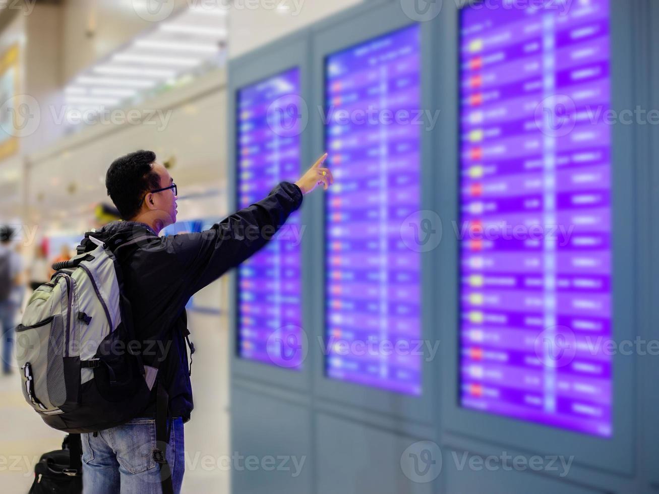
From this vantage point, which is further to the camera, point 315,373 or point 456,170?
point 315,373

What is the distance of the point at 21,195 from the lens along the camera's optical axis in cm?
997

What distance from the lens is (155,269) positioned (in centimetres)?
176

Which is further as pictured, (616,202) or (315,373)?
(315,373)

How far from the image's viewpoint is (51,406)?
67.1 inches

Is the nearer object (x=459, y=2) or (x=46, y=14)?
(x=459, y=2)

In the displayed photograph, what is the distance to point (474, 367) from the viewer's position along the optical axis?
267cm

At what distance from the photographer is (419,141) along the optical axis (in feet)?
9.44

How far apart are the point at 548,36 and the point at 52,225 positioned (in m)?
7.73

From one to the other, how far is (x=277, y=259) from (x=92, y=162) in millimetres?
3849

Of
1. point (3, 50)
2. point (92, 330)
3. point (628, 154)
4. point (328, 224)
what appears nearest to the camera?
point (92, 330)

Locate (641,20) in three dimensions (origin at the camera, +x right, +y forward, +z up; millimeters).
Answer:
(1012, 2076, 733)

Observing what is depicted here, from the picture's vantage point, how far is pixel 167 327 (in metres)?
1.80

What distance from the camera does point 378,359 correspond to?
10.2 feet

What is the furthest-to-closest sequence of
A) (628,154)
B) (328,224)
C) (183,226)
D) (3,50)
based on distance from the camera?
(3,50) → (328,224) → (183,226) → (628,154)

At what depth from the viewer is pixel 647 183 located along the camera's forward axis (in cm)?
206

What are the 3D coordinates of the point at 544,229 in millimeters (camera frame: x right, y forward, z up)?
(812, 2412, 68)

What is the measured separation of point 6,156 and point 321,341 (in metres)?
9.68

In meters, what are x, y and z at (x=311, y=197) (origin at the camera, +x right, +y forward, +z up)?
(-0.10, 3.45, 0.27)

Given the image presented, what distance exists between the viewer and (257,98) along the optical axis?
3903mm

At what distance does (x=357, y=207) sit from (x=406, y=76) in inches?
27.2

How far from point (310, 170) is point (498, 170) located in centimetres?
92

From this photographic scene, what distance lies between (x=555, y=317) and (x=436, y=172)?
825 millimetres
